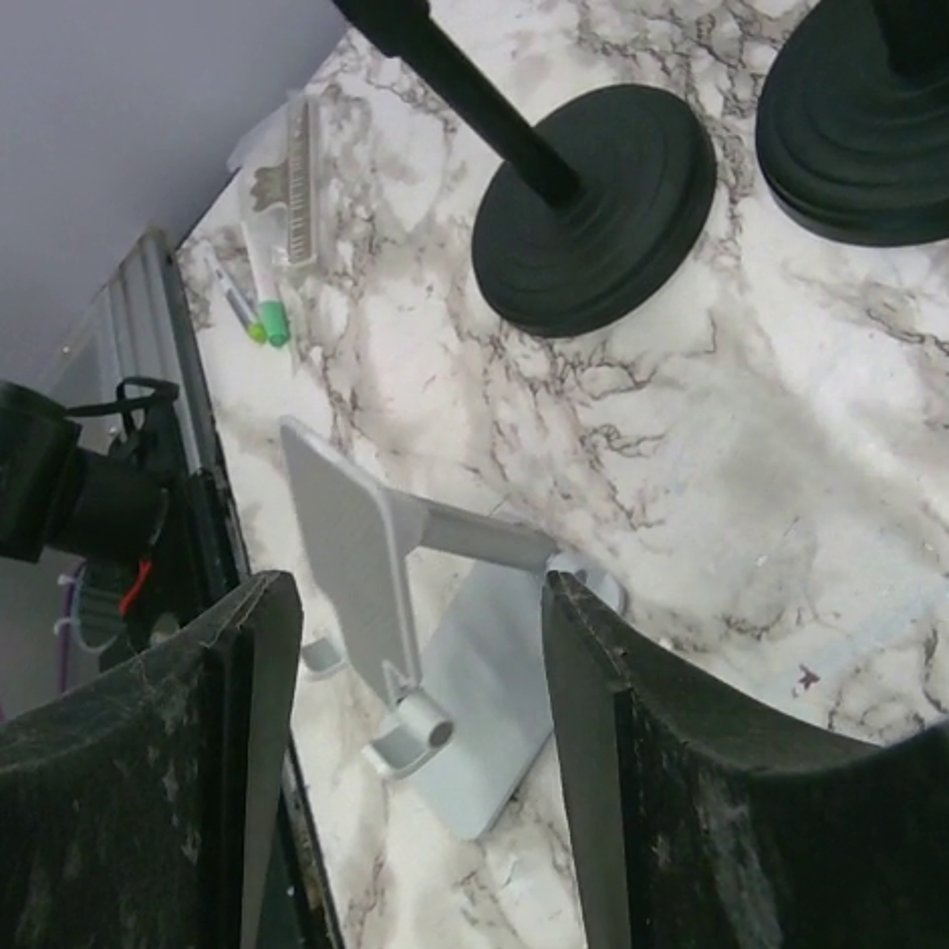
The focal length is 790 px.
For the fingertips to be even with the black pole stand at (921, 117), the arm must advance 0.158 m.
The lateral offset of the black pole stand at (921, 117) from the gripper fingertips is 0.152 m to the right.
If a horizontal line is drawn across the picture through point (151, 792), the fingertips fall above it.
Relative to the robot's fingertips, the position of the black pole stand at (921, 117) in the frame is higher.
